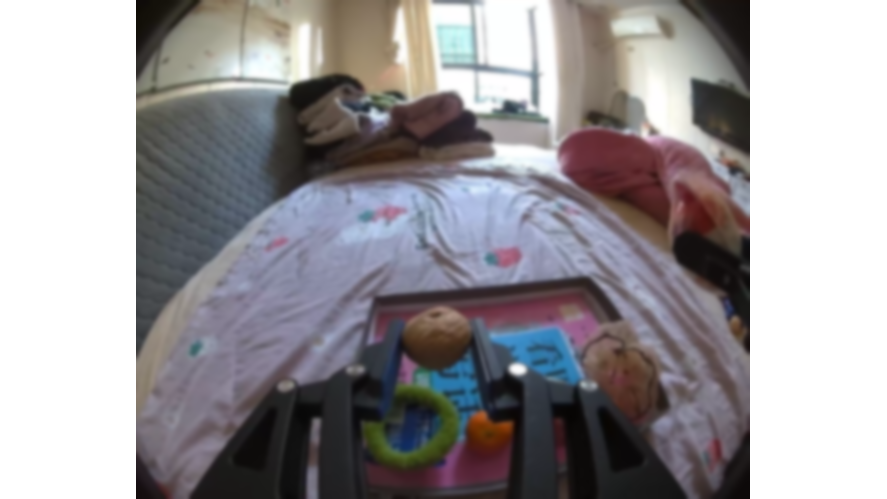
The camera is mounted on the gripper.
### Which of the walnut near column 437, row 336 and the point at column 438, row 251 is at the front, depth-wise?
the walnut near column 437, row 336

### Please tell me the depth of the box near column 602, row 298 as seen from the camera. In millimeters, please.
about 260 mm

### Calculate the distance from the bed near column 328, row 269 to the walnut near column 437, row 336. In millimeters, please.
about 336 mm

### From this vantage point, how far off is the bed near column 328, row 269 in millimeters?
about 374 mm

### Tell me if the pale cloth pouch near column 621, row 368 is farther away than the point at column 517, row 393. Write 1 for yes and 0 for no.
1

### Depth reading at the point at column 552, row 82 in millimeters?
about 2013 mm

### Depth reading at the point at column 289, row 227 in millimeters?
about 514 mm

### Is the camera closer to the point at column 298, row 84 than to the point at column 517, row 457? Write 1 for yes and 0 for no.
0

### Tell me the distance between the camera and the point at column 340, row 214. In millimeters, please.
about 540 mm

